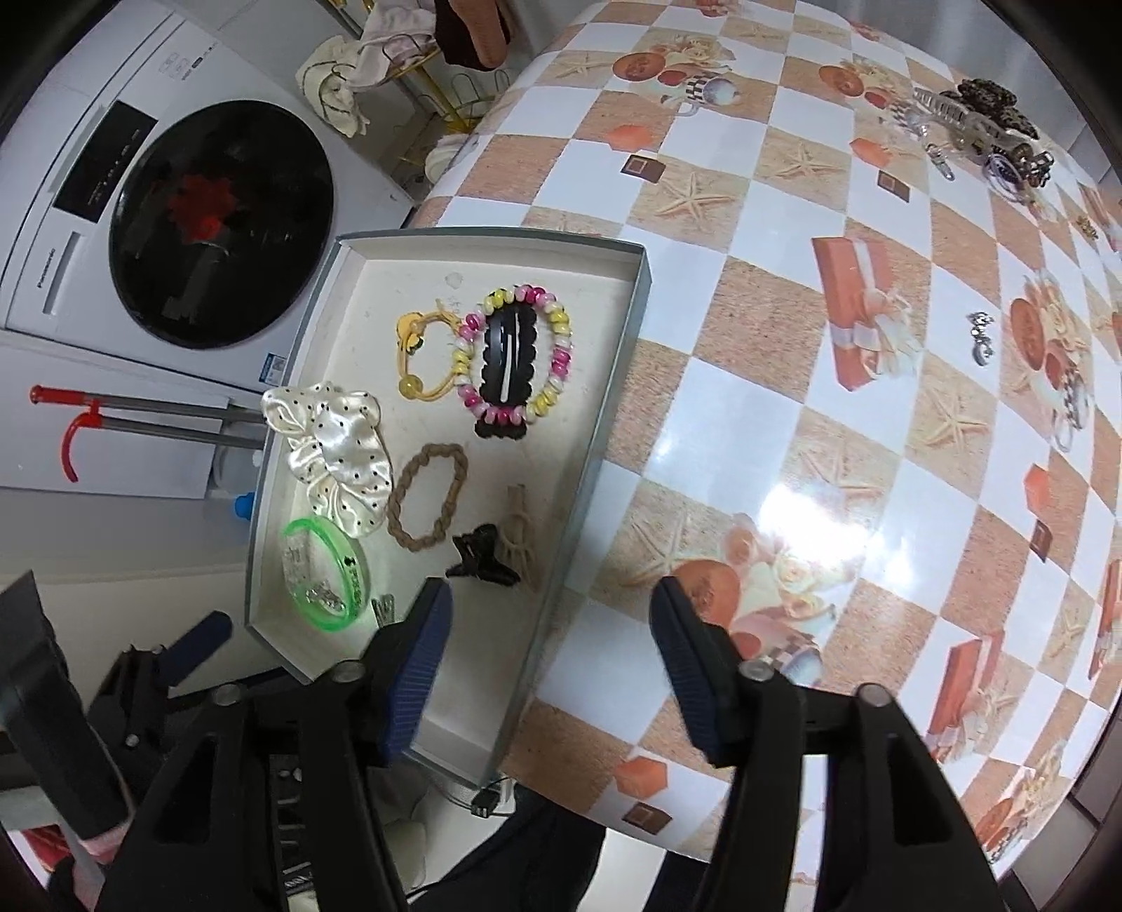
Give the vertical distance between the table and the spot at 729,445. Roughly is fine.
approximately 0.00 metres
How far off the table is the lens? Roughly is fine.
approximately 0.21 metres
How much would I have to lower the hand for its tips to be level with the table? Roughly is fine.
approximately 0.09 metres
